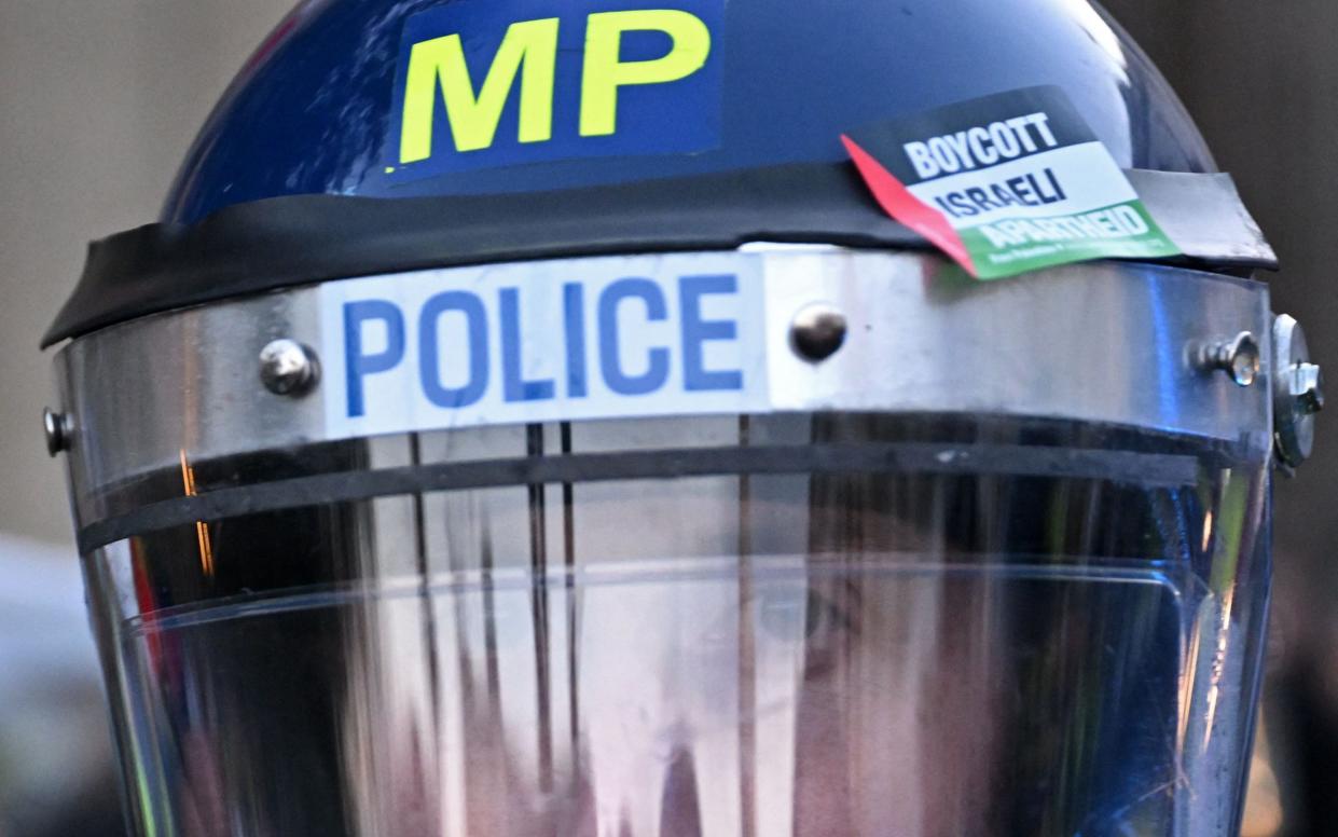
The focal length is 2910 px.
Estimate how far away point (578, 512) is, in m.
0.58
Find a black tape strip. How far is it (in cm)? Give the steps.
Location: (528, 232)
Edge pixels: (88, 260), (1231, 194)
Span in the image = √((1231 − 88)² + (260 − 194)²) = 1145 px
True span ≈ 23.4 cm
Depth = focal length × true span / span in the image = 2910 × 23.4 / 1145 = 59.5 cm
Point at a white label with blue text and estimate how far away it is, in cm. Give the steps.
Location: (545, 342)
Edge pixels: (323, 358), (761, 330)
Span in the image = √((761 − 323)² + (358 − 330)²) = 439 px
True span ≈ 8.7 cm
Depth = focal length × true span / span in the image = 2910 × 8.7 / 439 = 57.7 cm
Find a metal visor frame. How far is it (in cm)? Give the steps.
Location: (871, 369)
Edge pixels: (66, 387), (1265, 331)
Span in the image = √((1265 − 66)² + (387 − 331)²) = 1200 px
True span ≈ 24.8 cm
Depth = focal length × true span / span in the image = 2910 × 24.8 / 1200 = 60.1 cm
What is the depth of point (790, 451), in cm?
58.0
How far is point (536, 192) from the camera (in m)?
0.59
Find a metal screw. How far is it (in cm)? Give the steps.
Location: (1294, 394)
Edge pixels: (1290, 475), (1292, 317)
Span in the image = √((1292 − 1290)² + (475 − 317)²) = 158 px
True span ≈ 3.6 cm
Depth = focal length × true span / span in the image = 2910 × 3.6 / 158 = 66.3 cm
